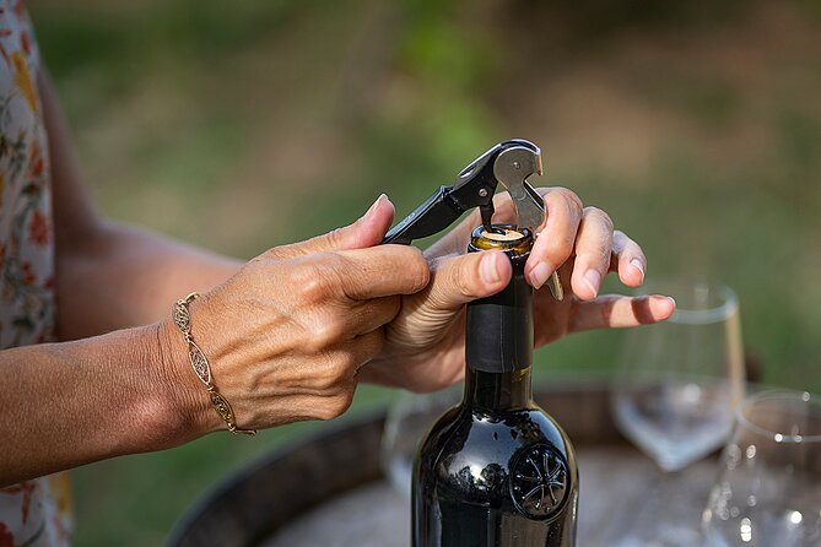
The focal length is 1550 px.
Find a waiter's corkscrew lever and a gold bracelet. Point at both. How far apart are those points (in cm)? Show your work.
Waiter's corkscrew lever: pixel (481, 196), depth ≈ 70.0 cm
Gold bracelet: pixel (204, 364), depth ≈ 71.8 cm
Difference in the image plane ≈ 14.9 cm
Depth difference = 71.8 - 70.0 = 1.8 cm
Total distance = √(difference in the image plane² + depth difference²) = √(14.9² + 1.8²) = 15.0 cm
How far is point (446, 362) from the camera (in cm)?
81.3
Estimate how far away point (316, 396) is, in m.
0.740
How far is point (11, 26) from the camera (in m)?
0.861
